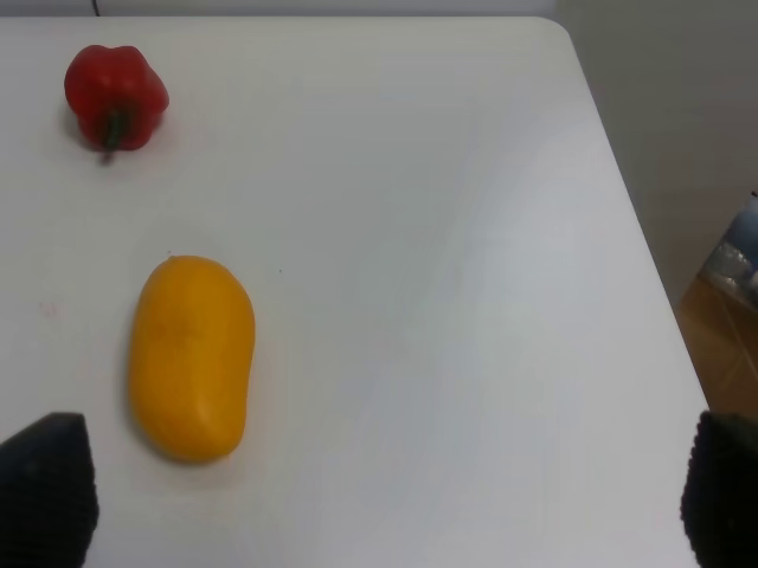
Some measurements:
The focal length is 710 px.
- Give the horizontal offset in the image from the fingertips to the mango at x=191, y=356.
- 9.8 cm left
- what's the forward distance to the mango at x=191, y=356 from the fingertips along the gripper's axis
- 22.6 cm
